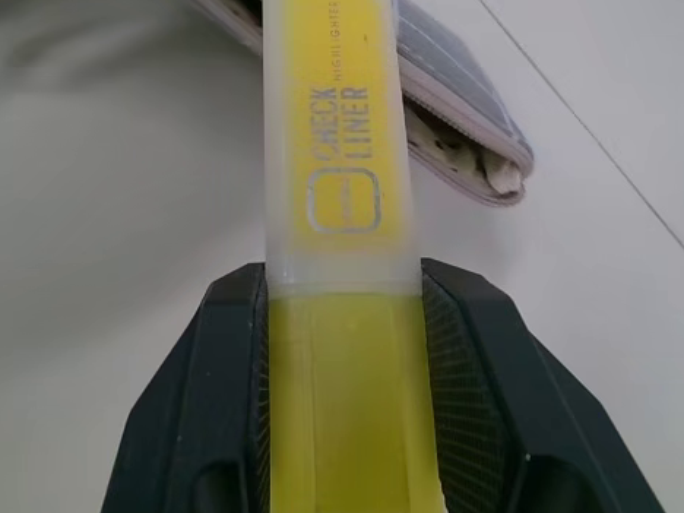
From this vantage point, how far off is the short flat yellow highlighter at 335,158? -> Approximately 9.7 cm.
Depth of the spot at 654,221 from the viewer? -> Approximately 25.6 cm.
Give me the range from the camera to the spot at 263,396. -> Approximately 7.1 cm.
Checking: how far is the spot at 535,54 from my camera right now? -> Approximately 26.5 cm.
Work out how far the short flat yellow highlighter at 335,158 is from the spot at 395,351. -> Approximately 3.3 cm.
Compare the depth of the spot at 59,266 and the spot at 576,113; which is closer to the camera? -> The spot at 59,266.
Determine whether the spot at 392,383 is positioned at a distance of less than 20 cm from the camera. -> Yes.
